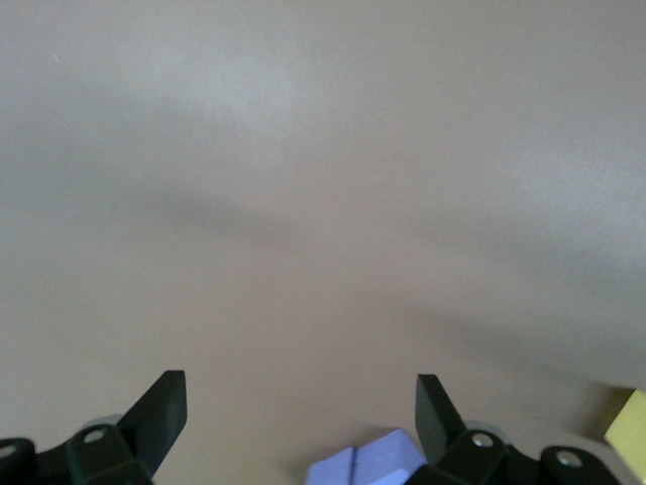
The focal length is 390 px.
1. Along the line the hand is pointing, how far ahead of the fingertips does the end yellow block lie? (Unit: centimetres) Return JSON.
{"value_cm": 18.7}
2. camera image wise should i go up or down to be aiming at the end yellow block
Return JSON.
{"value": "down"}
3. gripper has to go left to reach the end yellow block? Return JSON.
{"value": false}
